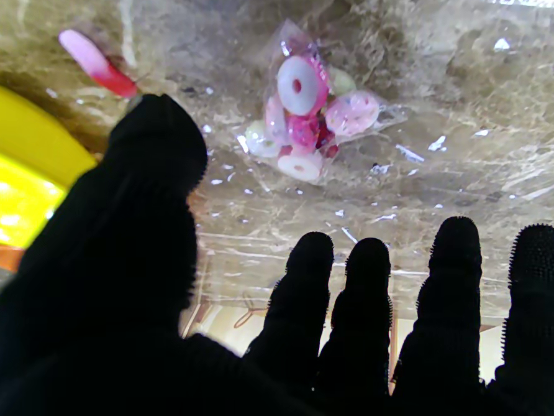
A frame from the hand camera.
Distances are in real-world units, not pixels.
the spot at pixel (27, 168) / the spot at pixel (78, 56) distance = 48 millimeters
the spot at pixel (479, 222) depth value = 208 millimeters
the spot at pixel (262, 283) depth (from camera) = 439 millimeters
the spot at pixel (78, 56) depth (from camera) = 147 millimeters
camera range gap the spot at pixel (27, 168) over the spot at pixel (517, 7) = 54 millimeters
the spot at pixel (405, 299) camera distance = 396 millimeters
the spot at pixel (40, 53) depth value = 156 millimeters
